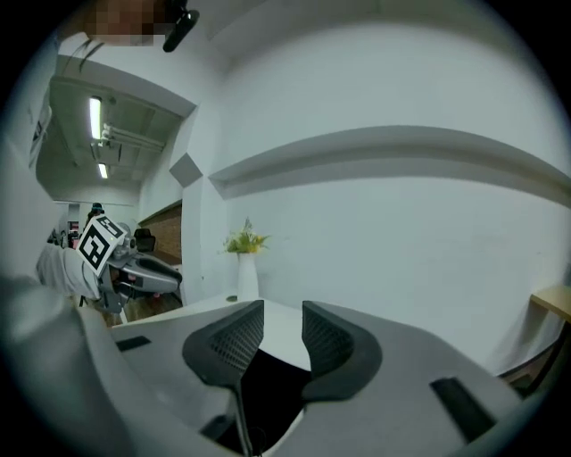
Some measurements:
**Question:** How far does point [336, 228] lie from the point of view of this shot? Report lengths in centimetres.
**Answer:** 60.9 centimetres

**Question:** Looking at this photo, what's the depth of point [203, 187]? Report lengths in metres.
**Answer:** 0.853 metres

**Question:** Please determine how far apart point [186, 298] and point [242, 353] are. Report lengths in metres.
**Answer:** 1.382 metres

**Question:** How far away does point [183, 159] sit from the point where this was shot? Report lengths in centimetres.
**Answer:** 77.3 centimetres

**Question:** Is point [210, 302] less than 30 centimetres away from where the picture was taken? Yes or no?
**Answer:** no

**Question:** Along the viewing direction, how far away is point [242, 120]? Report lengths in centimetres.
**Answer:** 70.6 centimetres

